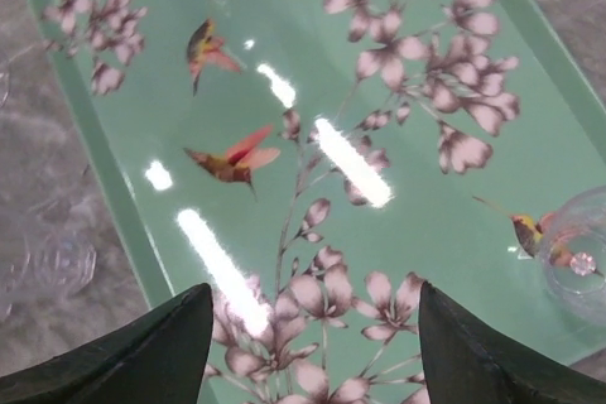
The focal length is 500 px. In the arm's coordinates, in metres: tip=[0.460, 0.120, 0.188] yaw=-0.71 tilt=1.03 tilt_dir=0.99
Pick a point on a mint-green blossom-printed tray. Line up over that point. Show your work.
Mint-green blossom-printed tray: at (297, 124)
Going straight down, the gripper lands at: (382, 301)
Gap right in the picture ≈ -0.056 m
Gap up in the picture ≈ 0.118 m
Picture right, in the arm's axes = (cos(yaw), sin(yaw)) = (cos(-0.71), sin(-0.71)) = (0.758, -0.652)
Picture up, in the arm's axes = (-sin(yaw), cos(yaw)) = (0.652, 0.758)
Move = gap right · picture right + gap up · picture up = -0.056 · (0.758, -0.652) + 0.118 · (0.652, 0.758) = (0.034, 0.126) m
Target = tip + move = (0.460, 0.120) + (0.034, 0.126) = (0.494, 0.246) m
Distance to move = √(0.034² + 0.126²) = 0.131 m
Already lined up (within 0.02 m)? 0.131 ≥ 0.02, so no
